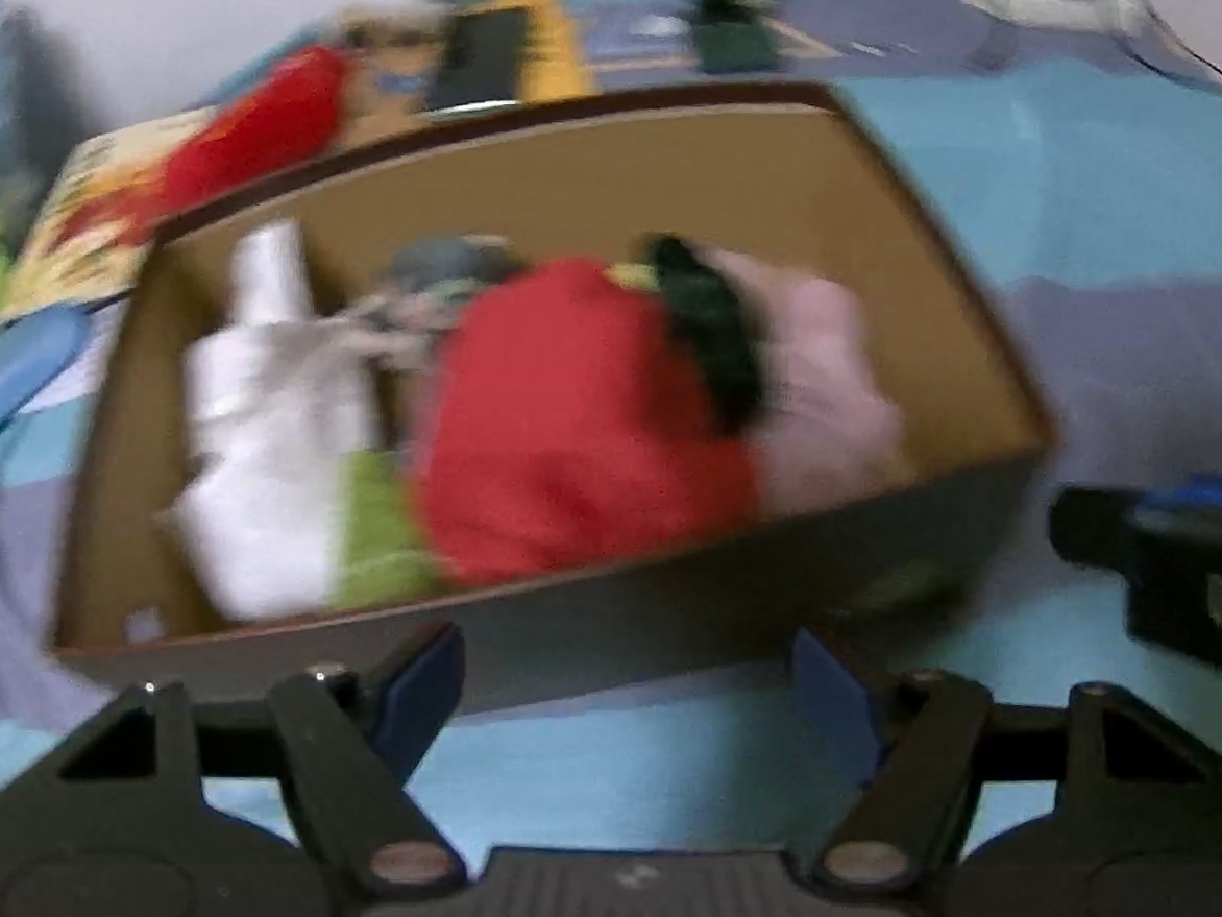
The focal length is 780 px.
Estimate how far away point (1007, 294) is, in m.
0.369
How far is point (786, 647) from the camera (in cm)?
27.9
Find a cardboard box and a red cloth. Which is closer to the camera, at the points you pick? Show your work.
Cardboard box: at (765, 170), depth ≈ 35.1 cm
Red cloth: at (575, 448), depth ≈ 21.1 cm
Compare the depths: 21.1 < 35.1
Closer: red cloth
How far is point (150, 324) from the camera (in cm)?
28.3
